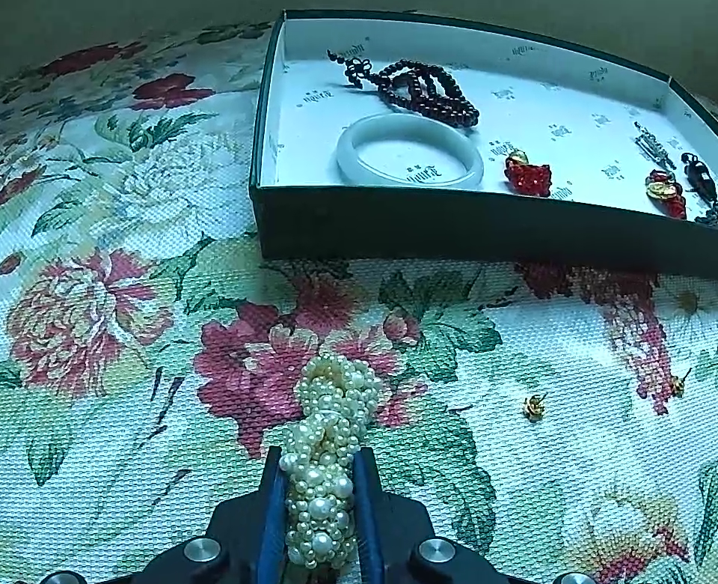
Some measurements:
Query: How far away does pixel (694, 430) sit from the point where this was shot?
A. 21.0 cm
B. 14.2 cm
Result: B
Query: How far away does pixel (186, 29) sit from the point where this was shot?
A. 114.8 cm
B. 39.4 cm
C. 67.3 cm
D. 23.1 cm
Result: B
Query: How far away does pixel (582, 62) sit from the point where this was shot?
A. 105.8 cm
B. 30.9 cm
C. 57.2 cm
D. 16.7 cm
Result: B
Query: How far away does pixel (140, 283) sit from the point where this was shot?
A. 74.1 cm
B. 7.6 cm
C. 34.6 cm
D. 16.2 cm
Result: D
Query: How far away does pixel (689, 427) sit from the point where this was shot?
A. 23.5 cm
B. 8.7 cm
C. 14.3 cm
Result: C
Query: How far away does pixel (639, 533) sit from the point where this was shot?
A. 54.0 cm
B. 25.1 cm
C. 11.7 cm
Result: C
